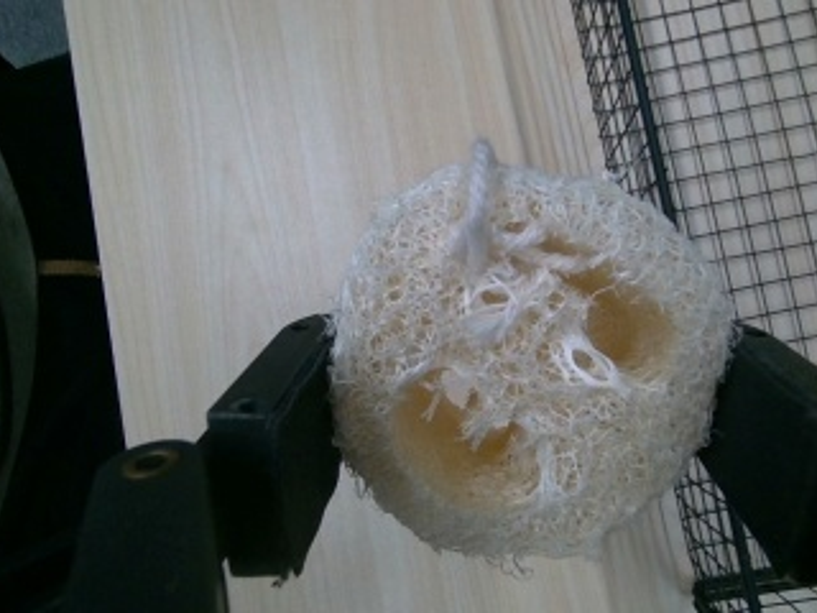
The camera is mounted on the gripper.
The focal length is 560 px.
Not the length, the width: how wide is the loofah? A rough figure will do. Around 0.05m
